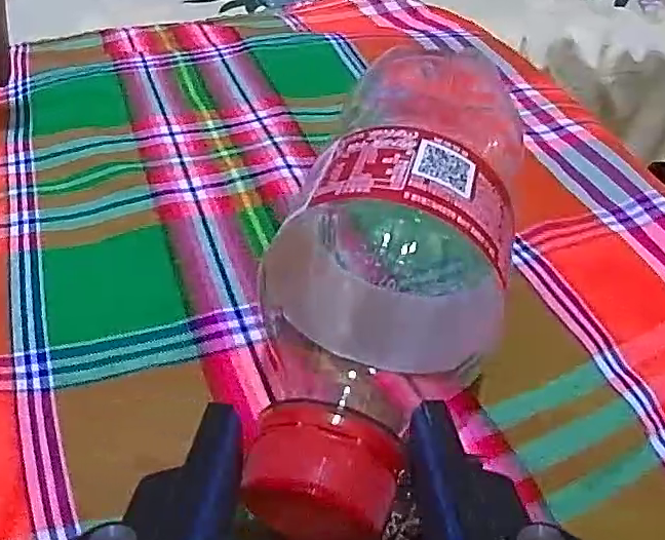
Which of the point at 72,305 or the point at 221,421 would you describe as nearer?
the point at 221,421

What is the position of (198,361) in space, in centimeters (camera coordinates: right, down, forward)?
(-3.7, 2.5, 17.0)

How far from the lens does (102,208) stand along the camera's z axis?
21.0cm

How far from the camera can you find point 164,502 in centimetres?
9.5

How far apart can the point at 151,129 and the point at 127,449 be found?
0.143 metres

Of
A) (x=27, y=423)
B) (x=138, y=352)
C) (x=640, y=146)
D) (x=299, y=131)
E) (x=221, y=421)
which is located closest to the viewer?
(x=221, y=421)

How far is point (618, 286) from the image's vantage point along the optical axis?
0.208 metres

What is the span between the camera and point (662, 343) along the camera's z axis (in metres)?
0.190

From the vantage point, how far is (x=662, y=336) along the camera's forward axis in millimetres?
192

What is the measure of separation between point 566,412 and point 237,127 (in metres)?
0.166

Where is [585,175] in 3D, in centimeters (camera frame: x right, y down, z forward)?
(10.9, -4.0, 25.6)

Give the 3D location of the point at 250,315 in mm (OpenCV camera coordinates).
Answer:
(-24, 13, 184)

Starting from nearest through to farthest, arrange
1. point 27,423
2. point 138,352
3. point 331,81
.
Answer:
point 27,423, point 138,352, point 331,81

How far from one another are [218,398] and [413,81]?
0.105 m

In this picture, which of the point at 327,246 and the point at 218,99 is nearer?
the point at 327,246

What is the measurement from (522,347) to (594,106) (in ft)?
1.640

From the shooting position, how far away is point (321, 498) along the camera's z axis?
108 mm

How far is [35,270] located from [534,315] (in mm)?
160

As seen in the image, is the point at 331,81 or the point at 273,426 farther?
the point at 331,81

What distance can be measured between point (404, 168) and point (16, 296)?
0.402ft

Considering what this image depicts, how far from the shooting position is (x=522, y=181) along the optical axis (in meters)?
0.247

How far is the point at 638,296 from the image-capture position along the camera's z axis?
0.205m

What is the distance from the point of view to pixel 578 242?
8.80 inches
